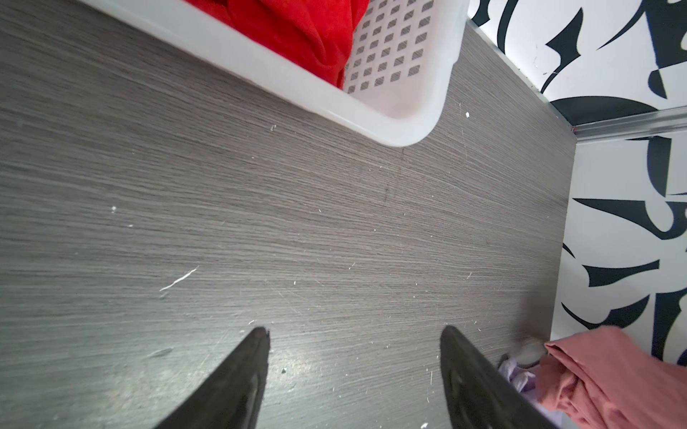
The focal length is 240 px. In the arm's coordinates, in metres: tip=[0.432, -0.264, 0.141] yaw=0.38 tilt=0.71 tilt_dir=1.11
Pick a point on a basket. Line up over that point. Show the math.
Basket: at (409, 122)
Going straight down, the gripper lands at: (269, 269)
Offset right in the picture: about 0.047 m
Offset up in the picture: about 0.092 m
Picture right, in the arm's axes = (cos(yaw), sin(yaw)) = (cos(0.38), sin(0.38)) = (0.929, 0.371)
Picture up, in the arm's axes = (-sin(yaw), cos(yaw)) = (-0.371, 0.929)
Move = offset right * picture right + offset up * picture up = 0.047 * (0.929, 0.371) + 0.092 * (-0.371, 0.929) = (0.010, 0.103) m
Target = tip + move = (0.432, -0.264) + (0.010, 0.103) = (0.442, -0.161) m
Distance to move = sqrt(0.010^2 + 0.103^2) = 0.103 m
Lined up before the move (within 0.02 m)? 0.103 >= 0.02, so no
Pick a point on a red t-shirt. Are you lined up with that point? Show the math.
Red t-shirt: at (297, 26)
Going straight down, the gripper lands at: (269, 269)
Offset right in the picture: about 0.005 m
Offset up in the picture: about 0.158 m
Picture right, in the arm's axes = (cos(yaw), sin(yaw)) = (cos(0.38), sin(0.38)) = (0.929, 0.371)
Picture up, in the arm's axes = (-sin(yaw), cos(yaw)) = (-0.371, 0.929)
Move = offset right * picture right + offset up * picture up = 0.005 * (0.929, 0.371) + 0.158 * (-0.371, 0.929) = (-0.054, 0.149) m
Target = tip + move = (0.432, -0.264) + (-0.054, 0.149) = (0.378, -0.115) m
Distance to move = sqrt((-0.054)^2 + 0.149^2) = 0.158 m
Lined up (within 0.02 m)? 0.158 >= 0.02, so no
